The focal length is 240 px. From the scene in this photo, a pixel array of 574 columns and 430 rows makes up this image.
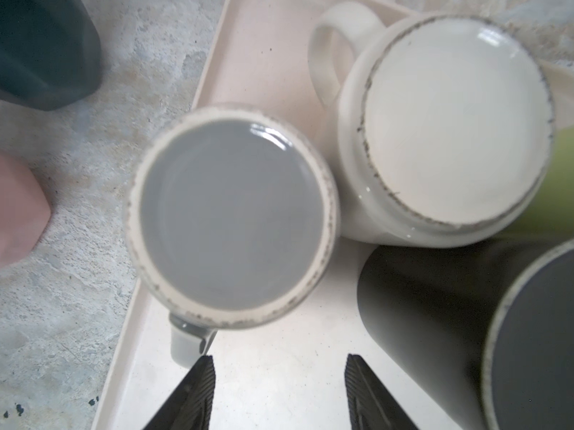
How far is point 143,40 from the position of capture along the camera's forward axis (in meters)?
0.168

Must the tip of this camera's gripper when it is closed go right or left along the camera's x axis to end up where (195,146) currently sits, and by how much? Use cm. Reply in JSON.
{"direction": "left", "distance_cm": 1.8}

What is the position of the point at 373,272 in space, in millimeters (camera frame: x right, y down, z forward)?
(53, 34, 148)

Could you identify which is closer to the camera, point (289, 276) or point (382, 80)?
point (289, 276)

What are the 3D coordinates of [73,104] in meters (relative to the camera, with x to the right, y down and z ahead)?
(-0.144, -0.069, 0.161)

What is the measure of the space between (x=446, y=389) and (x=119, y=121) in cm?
21.9

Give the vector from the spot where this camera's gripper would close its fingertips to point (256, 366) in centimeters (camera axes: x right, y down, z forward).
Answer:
(-1.6, 3.8, 6.4)

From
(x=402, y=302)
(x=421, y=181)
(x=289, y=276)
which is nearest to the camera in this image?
(x=289, y=276)

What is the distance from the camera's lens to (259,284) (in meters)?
0.060

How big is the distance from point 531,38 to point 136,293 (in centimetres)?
31.7

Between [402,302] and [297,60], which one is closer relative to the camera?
[402,302]

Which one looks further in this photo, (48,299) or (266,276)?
(48,299)

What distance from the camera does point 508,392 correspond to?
0.069 meters

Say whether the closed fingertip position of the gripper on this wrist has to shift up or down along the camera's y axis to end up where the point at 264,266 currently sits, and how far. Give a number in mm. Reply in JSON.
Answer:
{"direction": "up", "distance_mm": 44}

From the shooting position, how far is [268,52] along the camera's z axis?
0.171 metres

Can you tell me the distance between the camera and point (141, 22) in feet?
0.553

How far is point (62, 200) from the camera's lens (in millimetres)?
156

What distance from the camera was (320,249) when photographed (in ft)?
0.199

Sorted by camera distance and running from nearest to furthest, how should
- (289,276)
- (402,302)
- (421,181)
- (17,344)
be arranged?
(289,276) < (421,181) < (402,302) < (17,344)

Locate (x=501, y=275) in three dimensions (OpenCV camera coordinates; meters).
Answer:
(0.066, 0.018, 0.076)

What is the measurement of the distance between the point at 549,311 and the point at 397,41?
0.301ft

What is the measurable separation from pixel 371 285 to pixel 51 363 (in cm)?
21.3

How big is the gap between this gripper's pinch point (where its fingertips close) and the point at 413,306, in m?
0.063

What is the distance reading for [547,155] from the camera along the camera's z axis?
0.090 m

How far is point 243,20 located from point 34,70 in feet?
0.399

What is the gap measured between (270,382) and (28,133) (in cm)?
22.4

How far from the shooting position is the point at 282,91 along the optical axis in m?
0.170
